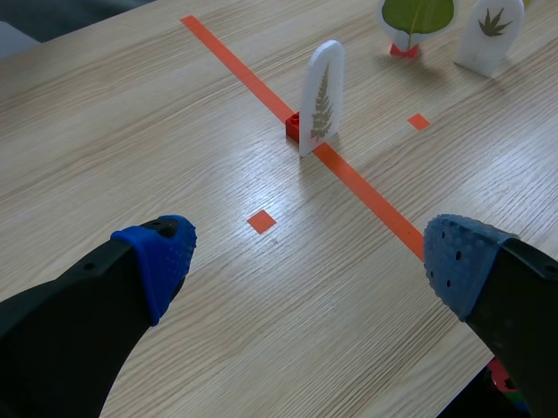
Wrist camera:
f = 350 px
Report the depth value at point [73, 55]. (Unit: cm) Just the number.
44.7

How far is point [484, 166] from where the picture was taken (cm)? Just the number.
36.6

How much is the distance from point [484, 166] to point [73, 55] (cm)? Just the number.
50.4

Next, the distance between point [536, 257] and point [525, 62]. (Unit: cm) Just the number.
48.8

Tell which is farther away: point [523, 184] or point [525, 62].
point [525, 62]

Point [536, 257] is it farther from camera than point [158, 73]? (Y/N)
N

